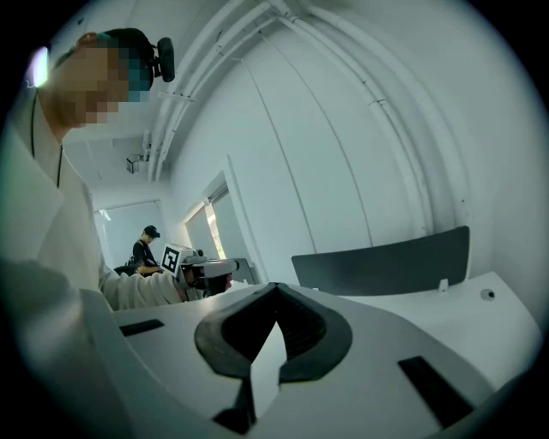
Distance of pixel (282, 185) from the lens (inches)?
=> About 30.2 in from the camera.
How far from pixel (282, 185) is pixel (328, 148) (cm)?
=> Approximately 32.7 cm.
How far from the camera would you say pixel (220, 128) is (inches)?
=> It's about 39.9 in away.
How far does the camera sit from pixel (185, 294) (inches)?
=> 10.4 in from the camera.
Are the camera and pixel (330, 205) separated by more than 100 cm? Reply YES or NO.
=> NO.
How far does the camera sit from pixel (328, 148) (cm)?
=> It's 57.6 cm away.
